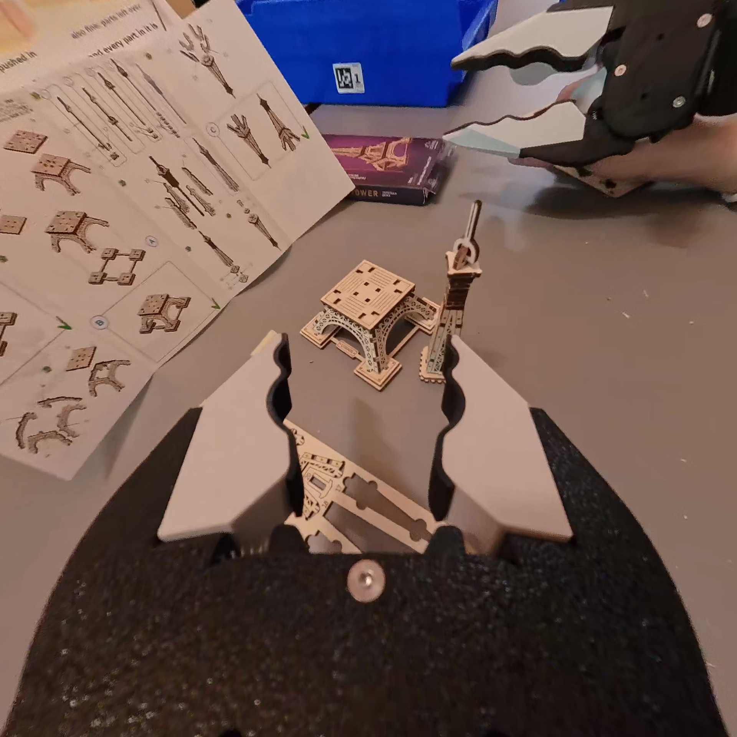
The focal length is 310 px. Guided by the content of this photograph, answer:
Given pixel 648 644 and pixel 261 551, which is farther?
pixel 261 551

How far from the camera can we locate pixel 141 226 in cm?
22.7

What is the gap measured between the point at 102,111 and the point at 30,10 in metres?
0.069

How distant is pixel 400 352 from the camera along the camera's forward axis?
229 millimetres

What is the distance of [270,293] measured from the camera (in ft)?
0.905

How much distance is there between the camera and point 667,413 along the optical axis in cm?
18.4

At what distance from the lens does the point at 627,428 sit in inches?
7.20

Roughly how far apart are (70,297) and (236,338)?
0.340 feet

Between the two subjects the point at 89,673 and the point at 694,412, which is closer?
the point at 89,673

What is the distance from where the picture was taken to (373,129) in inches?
15.57

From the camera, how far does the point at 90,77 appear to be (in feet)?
0.666

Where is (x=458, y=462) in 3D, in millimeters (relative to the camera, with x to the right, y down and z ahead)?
(22, 23, 75)

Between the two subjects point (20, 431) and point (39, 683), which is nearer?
point (39, 683)

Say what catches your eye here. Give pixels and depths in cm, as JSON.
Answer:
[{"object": "grey table", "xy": [558, 359], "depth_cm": 21.0}]

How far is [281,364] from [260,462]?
49 millimetres

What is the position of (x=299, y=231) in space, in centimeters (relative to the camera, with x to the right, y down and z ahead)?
(-6.8, -13.5, 30.6)

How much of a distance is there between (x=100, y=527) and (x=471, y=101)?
53.7cm

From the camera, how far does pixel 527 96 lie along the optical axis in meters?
0.387
